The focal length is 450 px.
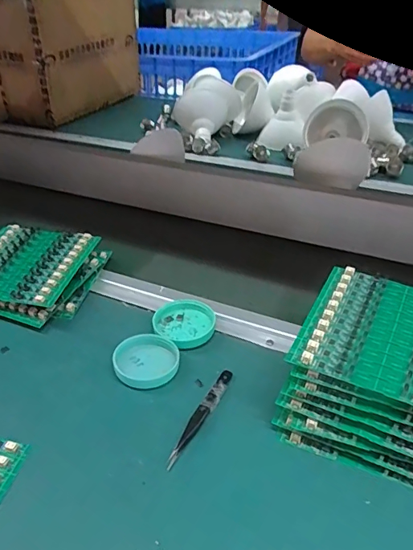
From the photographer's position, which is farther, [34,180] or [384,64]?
[384,64]

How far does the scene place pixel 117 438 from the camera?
1.225 feet

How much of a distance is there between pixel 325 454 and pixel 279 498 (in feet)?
0.185

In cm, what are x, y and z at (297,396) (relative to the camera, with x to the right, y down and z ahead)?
(7.4, 9.9, 36.5)

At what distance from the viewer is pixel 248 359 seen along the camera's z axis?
0.459m

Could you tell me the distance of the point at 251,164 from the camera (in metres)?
0.952

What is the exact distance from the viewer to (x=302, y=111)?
3.339 ft

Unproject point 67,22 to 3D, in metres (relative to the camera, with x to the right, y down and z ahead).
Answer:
(-0.335, -0.605, 1.113)

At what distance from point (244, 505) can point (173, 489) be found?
0.055 meters

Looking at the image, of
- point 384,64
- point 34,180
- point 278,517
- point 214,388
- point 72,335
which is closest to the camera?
point 278,517

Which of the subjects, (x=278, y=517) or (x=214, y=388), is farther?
(x=214, y=388)

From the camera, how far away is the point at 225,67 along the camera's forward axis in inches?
51.53

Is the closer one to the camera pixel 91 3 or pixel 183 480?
pixel 183 480

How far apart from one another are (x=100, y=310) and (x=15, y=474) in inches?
8.40

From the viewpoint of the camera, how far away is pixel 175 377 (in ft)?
1.410

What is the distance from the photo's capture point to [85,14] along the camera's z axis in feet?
3.789

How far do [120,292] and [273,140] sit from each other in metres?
0.634

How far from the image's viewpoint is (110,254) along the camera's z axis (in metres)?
0.609

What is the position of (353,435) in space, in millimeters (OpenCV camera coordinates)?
(114, 126, 352)

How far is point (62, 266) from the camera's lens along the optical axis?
0.531m

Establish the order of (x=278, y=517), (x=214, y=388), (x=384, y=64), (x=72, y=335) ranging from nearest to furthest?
(x=278, y=517)
(x=214, y=388)
(x=72, y=335)
(x=384, y=64)

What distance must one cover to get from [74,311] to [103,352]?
0.088 metres

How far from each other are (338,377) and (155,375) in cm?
17.4
